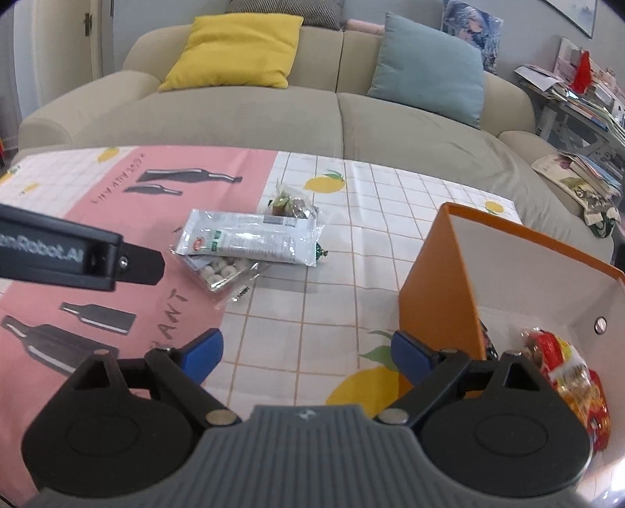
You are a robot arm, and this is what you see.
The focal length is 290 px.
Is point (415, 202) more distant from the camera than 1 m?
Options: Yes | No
No
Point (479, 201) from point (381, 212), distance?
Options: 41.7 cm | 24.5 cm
24.5 cm
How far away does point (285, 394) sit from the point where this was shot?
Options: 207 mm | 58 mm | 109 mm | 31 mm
207 mm
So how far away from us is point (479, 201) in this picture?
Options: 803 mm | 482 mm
482 mm
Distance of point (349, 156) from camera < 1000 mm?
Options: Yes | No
Yes
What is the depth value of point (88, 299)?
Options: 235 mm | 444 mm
235 mm
